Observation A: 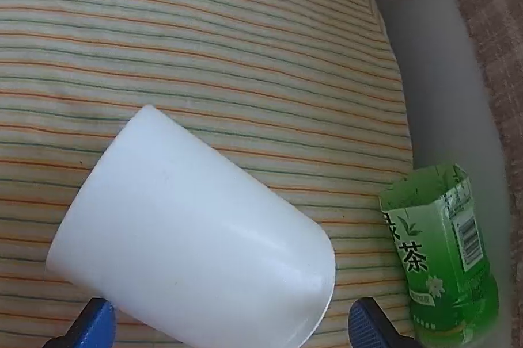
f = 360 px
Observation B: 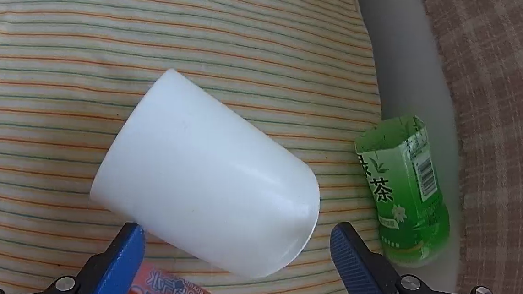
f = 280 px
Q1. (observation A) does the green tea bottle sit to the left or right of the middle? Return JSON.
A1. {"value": "right"}

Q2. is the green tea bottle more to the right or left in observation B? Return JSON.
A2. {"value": "right"}

